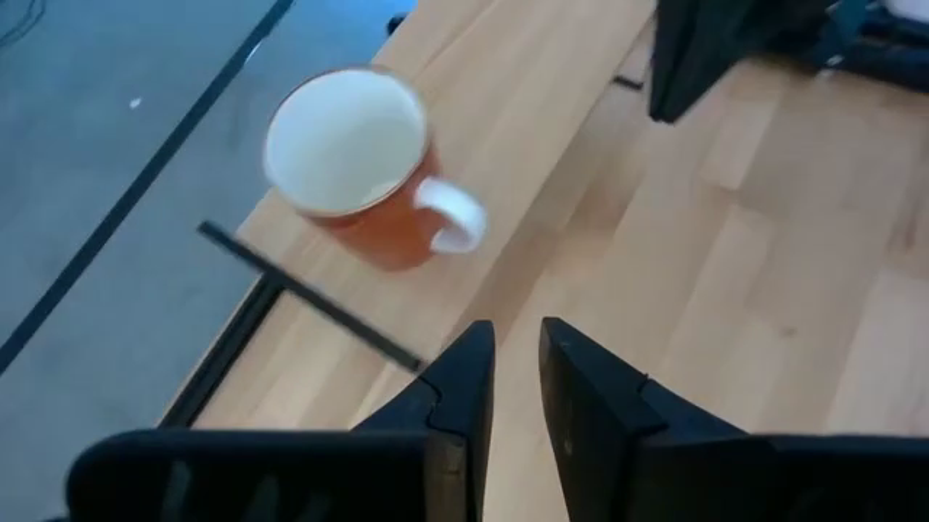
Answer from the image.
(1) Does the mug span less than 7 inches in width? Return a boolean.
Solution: true
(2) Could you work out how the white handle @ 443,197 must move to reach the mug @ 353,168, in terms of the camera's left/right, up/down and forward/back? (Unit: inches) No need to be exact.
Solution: left: 2, up: 1 and back: 0
